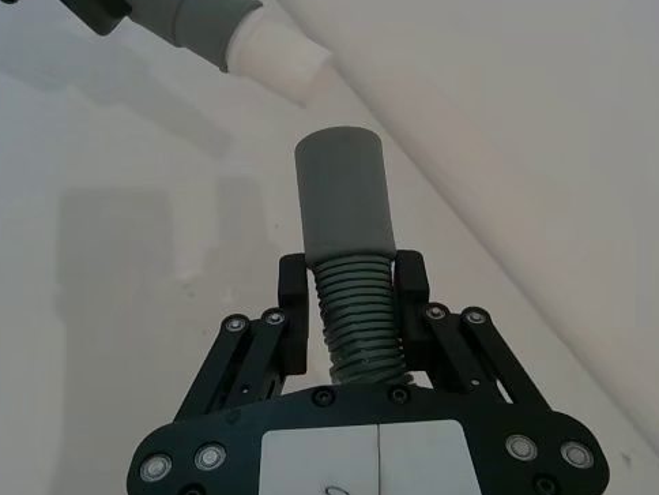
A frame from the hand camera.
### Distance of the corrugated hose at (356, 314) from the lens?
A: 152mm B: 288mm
A

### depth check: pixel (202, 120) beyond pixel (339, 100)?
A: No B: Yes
A

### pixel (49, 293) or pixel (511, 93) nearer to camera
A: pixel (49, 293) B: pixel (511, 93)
A

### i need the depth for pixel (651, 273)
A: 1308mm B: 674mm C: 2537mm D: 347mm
D

